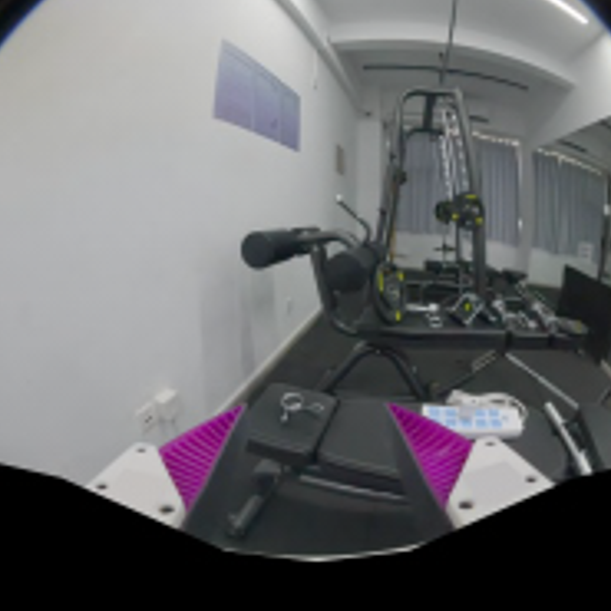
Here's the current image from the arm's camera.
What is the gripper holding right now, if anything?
nothing

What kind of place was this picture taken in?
It was taken in an indoor room with exercise equipment and pale walls.

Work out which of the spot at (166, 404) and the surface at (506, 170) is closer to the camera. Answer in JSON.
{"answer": "spot at (166, 404)"}

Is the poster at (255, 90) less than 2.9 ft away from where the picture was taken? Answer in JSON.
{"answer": false}

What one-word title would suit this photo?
Gym

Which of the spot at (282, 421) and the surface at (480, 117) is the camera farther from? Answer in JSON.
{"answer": "surface at (480, 117)"}

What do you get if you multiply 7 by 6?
Multiplying 7 by 6 gives 42.

